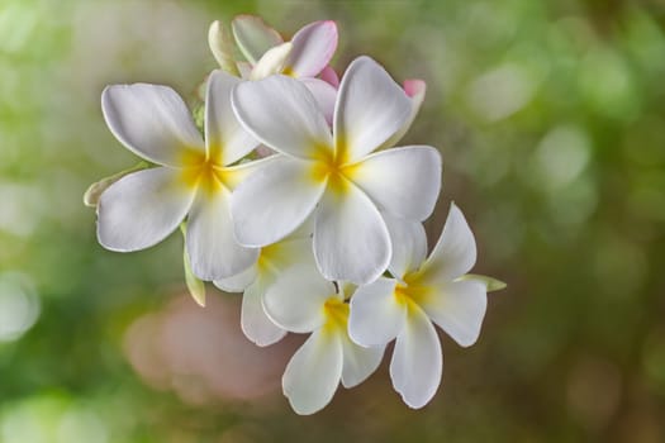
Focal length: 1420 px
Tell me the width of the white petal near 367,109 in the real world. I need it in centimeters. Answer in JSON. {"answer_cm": 2.5}
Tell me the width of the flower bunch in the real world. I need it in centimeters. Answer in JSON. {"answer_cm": 14.9}
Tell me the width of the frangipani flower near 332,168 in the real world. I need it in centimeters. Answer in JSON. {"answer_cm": 7.5}
